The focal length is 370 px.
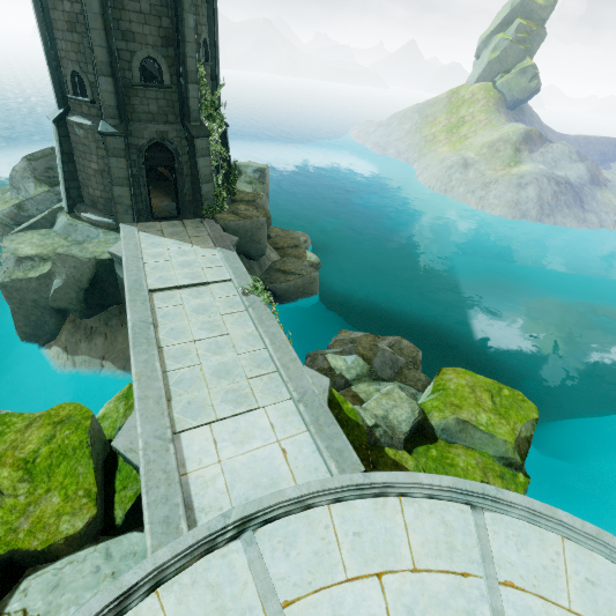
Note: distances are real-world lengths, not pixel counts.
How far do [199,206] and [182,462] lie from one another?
13.3m

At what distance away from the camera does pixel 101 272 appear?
15643 millimetres

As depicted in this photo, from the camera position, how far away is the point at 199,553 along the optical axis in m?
6.68

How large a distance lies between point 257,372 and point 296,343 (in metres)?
10.6

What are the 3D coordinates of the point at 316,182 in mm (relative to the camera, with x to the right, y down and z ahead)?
(1469, -21265, 60784)

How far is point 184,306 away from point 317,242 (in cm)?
3060

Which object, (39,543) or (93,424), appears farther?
(93,424)

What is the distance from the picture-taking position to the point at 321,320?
24799mm

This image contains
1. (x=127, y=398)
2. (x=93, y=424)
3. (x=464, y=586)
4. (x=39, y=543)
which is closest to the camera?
(x=464, y=586)

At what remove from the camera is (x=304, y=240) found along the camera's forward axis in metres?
26.5

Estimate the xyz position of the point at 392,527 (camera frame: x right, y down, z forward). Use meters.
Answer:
(1.63, 4.15, 7.24)

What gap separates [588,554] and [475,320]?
28.8 meters

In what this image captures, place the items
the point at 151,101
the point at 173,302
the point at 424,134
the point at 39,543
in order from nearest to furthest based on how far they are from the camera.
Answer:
the point at 39,543 < the point at 173,302 < the point at 151,101 < the point at 424,134

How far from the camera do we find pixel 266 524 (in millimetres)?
7145

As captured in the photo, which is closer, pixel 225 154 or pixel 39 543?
pixel 39 543

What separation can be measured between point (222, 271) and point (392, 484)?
9776 millimetres

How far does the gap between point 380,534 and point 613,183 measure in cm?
6005

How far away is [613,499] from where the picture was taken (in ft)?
46.2

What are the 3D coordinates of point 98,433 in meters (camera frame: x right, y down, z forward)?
(-4.72, 2.82, 8.96)

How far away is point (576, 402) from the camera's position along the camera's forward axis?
946 inches

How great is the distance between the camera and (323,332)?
23.3m

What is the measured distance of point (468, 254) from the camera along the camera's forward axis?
36.9 m
